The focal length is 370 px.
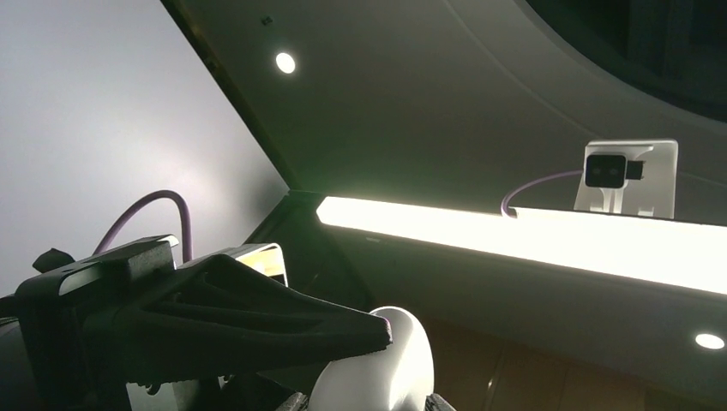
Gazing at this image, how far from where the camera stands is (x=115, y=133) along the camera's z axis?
55.4 centimetres

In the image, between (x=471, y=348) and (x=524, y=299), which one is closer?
(x=524, y=299)

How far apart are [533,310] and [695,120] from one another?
1885 mm

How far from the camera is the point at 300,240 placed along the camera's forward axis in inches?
122.50

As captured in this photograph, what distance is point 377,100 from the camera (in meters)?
1.996

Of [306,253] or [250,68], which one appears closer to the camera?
[250,68]

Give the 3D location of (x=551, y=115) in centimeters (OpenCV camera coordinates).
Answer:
(79.4, -40.1, 159.2)

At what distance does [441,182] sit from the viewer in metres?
2.228

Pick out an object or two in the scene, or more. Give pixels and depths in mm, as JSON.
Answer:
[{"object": "case", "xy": [390, 364], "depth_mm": 106}]

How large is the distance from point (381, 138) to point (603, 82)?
113.4 centimetres

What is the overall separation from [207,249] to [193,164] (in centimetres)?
15.6

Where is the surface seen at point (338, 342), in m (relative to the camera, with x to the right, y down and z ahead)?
(-0.008, 0.038, 0.105)

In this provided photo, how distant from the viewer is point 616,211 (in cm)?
47.2

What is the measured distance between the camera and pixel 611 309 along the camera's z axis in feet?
8.142

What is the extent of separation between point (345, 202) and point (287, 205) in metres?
0.188

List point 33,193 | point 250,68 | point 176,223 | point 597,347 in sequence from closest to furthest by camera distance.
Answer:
1. point 33,193
2. point 176,223
3. point 250,68
4. point 597,347

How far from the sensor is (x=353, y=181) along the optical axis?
8.610 ft

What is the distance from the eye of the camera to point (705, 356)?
238.4 centimetres
